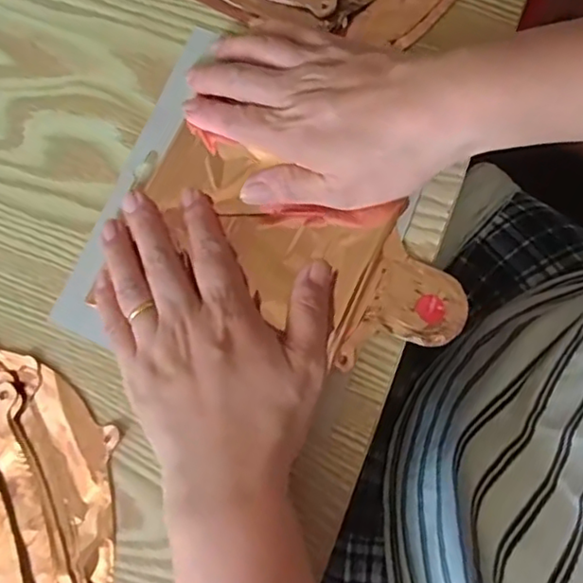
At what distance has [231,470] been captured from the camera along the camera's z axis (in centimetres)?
28.2

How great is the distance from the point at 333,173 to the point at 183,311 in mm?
100

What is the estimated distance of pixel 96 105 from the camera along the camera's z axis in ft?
1.213

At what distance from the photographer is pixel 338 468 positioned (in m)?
0.333

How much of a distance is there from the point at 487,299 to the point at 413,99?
0.965 feet

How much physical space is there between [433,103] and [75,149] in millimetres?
213

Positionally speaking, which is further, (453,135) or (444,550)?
(444,550)

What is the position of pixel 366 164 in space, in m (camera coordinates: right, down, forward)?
(0.037, -0.062, 0.293)

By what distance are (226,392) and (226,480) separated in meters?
0.037

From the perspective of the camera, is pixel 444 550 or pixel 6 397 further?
pixel 444 550

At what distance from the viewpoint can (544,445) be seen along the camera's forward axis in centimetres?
34.5

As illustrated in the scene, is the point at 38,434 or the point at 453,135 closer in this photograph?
the point at 453,135

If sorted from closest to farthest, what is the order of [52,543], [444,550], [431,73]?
[431,73] → [52,543] → [444,550]

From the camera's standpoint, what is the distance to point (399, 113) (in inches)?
11.10

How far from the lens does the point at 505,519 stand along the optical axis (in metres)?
0.323

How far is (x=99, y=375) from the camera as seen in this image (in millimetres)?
349

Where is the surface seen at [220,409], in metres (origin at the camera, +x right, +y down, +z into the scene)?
(-0.031, 0.051, 0.291)

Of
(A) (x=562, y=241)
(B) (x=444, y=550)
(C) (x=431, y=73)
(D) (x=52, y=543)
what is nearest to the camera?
(C) (x=431, y=73)

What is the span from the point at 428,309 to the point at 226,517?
14.3 centimetres

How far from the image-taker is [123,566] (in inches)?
13.31

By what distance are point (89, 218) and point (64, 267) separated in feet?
0.100

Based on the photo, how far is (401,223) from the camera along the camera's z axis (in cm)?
34.2

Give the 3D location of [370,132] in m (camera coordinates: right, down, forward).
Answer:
(0.038, -0.076, 0.288)
